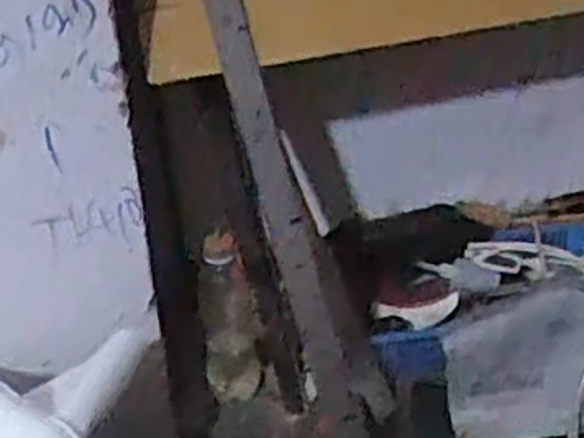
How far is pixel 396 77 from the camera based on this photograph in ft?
3.360

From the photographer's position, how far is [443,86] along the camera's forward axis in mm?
1016

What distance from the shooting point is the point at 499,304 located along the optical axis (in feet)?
3.409

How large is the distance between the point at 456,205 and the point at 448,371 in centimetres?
20.2

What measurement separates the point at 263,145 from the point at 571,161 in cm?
43.8

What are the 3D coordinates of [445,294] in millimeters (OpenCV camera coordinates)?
(163, 82, 1041)

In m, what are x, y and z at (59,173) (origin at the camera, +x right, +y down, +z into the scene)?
(-0.187, -0.037, 0.744)

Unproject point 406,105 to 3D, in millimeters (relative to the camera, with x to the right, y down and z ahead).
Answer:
(119, -120, 1021)

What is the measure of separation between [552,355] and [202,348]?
0.346m

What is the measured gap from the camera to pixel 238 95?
2.491ft

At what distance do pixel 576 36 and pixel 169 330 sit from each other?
498 millimetres

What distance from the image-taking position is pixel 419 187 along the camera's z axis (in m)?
1.093

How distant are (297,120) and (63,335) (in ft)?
1.141

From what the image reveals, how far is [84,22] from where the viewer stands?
0.679 metres

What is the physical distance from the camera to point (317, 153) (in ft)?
3.441

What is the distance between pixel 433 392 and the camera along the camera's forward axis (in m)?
0.941

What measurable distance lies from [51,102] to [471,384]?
49.5 centimetres

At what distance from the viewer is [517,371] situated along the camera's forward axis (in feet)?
3.073
